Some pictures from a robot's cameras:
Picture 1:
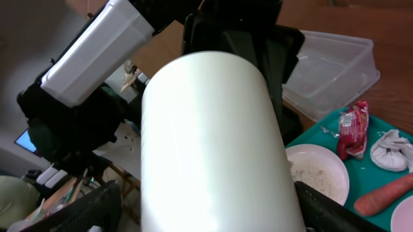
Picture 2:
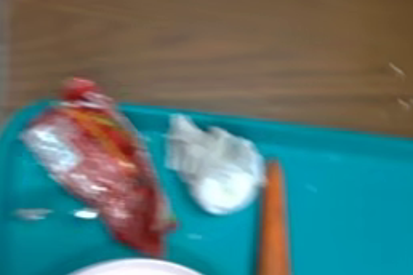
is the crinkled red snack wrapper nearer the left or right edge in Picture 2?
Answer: left
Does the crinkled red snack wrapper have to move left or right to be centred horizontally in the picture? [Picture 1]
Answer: left
